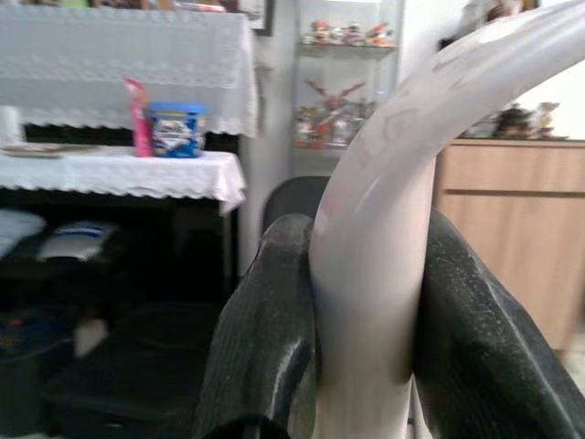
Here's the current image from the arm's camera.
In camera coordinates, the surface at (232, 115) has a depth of 126.4 cm.
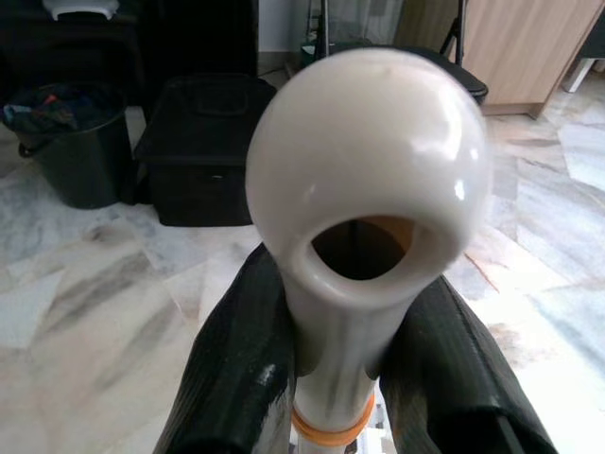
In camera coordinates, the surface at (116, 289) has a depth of 91.5 cm.
